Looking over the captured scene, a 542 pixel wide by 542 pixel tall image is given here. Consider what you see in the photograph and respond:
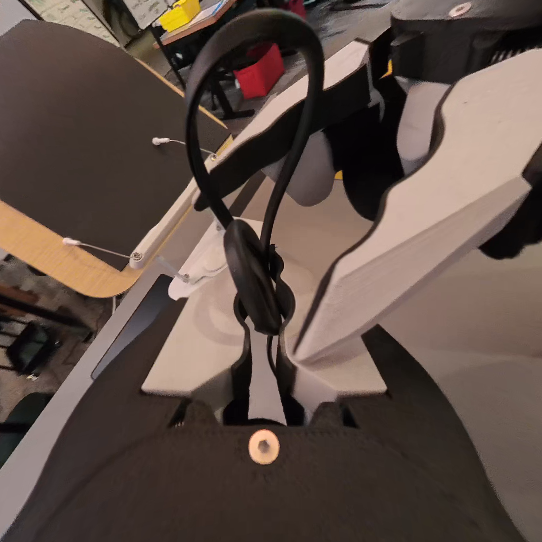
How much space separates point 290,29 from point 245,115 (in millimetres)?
2714

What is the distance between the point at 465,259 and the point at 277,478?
40.1 cm

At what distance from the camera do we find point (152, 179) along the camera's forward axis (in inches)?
14.36

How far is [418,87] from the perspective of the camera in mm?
105

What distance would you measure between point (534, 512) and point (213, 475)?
342mm

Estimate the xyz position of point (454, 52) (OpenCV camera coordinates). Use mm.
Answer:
(63, -75, 89)

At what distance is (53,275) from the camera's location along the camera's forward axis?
0.314 meters

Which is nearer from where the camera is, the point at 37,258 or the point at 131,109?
the point at 37,258

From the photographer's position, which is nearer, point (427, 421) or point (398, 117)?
point (427, 421)

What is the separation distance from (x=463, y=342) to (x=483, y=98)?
0.315 meters

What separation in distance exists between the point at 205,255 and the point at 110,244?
21.5 cm

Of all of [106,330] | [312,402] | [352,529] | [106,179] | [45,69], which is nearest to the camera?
[352,529]

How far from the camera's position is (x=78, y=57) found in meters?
0.381

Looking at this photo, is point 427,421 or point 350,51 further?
point 350,51

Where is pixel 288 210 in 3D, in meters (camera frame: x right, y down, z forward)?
(0.034, -0.125, 0.521)

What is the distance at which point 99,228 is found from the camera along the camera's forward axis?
335 millimetres

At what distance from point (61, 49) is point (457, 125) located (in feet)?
1.900

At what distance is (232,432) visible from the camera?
0.166 ft

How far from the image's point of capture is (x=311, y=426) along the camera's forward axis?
0.054 m

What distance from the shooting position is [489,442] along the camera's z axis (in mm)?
248

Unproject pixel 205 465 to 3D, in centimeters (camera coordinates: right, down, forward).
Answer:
(-1.2, 3.7, 4.6)

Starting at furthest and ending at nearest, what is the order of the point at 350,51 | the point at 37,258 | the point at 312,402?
1. the point at 37,258
2. the point at 350,51
3. the point at 312,402

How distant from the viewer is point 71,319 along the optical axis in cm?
171.5
